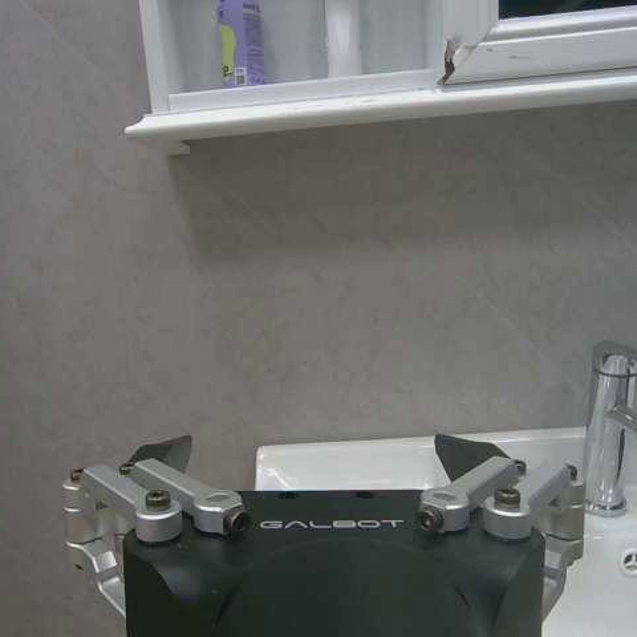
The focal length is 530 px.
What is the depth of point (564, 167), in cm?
58.8
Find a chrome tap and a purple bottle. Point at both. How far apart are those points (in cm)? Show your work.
Chrome tap: pixel (617, 364), depth ≈ 53.5 cm
Purple bottle: pixel (242, 65), depth ≈ 53.0 cm
Gap across the image ≈ 49.0 cm
Depth gap = 53.5 - 53.0 = 0.5 cm
Total distance = sqrt(gap across the image^2 + depth gap^2) = sqrt(49.0^2 + 0.5^2) = 49.0 cm
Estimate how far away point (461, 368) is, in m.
0.643
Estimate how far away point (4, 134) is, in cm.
62.3
